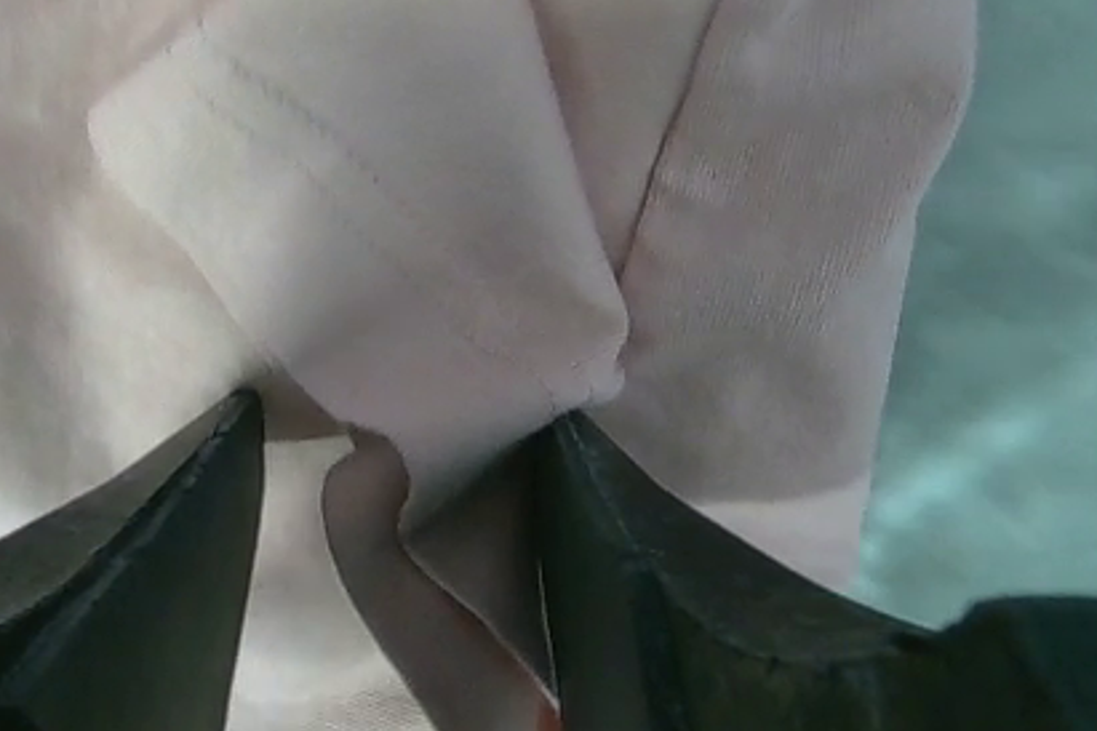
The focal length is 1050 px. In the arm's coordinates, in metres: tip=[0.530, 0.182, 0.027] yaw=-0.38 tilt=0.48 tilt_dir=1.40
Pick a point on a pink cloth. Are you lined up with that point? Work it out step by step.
Pink cloth: at (439, 46)
Where the gripper would land: (395, 417)
Gap right in the image ≈ 0.005 m
Gap up in the image ≈ 0.052 m
Image right, in the arm's axes = (cos(yaw), sin(yaw)) = (cos(-0.38), sin(-0.38)) = (0.929, -0.371)
Image up, in the arm's axes = (-sin(yaw), cos(yaw)) = (0.371, 0.929)
Move = gap right * image right + gap up * image up = 0.005 * (0.929, -0.371) + 0.052 * (0.371, 0.929) = (0.024, 0.046) m
Target = tip + move = (0.530, 0.182) + (0.024, 0.046) = (0.554, 0.228) m
Length of the move = sqrt(0.024^2 + 0.046^2) = 0.052 m
Lined up (within 0.02 m)? 0.052 >= 0.02, so no
